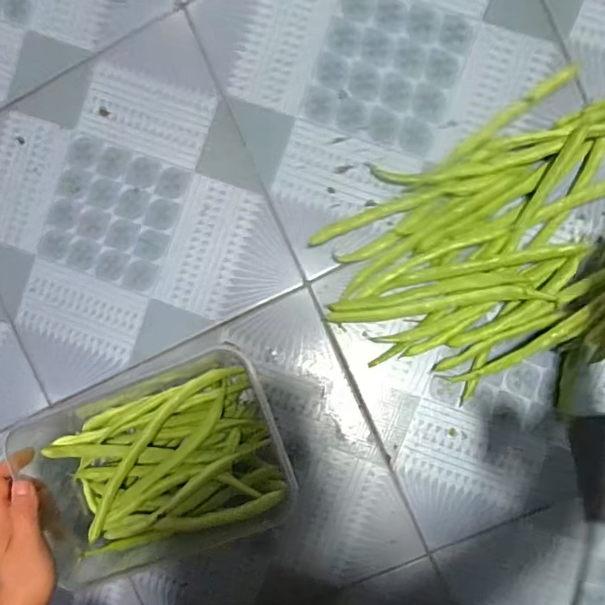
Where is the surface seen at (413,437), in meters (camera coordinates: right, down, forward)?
(0.112, 0.140, 0.523)

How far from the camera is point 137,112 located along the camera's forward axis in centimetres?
56.8

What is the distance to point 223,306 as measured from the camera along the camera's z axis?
540 mm

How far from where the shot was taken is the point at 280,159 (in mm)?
565

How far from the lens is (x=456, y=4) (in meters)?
0.58

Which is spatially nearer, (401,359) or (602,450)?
(602,450)

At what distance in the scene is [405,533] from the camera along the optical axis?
51.1cm

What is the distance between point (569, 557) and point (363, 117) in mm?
480

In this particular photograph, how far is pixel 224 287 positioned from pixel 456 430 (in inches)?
10.81

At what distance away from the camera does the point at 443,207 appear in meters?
0.55

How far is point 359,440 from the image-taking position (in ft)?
1.72

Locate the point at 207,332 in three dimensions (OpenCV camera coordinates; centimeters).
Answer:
(-9.9, 3.4, 53.3)

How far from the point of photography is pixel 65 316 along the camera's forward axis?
0.54m

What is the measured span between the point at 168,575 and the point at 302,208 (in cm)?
40.7

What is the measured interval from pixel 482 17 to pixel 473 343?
0.996 feet

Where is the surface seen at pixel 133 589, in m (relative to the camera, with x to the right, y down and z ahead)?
(-0.182, 0.309, 0.492)

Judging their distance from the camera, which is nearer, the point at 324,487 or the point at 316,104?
the point at 324,487

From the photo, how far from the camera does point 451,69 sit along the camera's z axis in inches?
22.68

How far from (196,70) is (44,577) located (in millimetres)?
501

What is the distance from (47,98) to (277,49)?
0.782 ft
